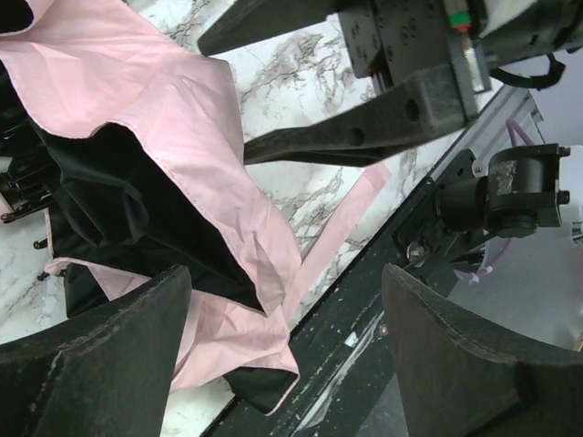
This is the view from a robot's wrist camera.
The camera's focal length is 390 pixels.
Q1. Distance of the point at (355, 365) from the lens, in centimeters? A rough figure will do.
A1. 40 cm

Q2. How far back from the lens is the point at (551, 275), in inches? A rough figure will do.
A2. 25 in

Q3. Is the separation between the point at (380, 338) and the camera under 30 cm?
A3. nope

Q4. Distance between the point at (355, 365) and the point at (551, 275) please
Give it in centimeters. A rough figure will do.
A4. 43 cm

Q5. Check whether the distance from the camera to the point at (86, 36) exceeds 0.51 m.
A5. nope

